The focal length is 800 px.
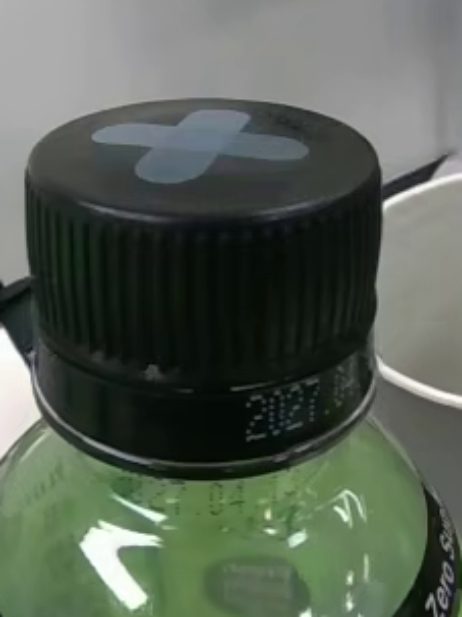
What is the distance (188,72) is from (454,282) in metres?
1.39

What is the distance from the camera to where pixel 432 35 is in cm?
204.9

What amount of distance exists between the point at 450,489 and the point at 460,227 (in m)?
0.18

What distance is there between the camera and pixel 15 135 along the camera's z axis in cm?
171.1

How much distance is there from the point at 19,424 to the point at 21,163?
1.11 meters

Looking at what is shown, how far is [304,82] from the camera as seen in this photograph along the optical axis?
195.5 centimetres

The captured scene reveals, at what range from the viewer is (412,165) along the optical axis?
226.1cm

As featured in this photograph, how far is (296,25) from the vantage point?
6.121 feet

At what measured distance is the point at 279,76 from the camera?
191.6 cm

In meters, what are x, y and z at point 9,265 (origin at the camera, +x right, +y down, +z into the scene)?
(-0.519, -0.100, 1.867)

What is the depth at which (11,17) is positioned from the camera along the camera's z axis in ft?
5.20

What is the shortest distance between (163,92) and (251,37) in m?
0.24

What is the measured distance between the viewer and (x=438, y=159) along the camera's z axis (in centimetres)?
230.2

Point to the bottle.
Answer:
(212,487)

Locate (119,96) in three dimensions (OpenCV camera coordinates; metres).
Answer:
(-0.247, -0.466, 1.770)
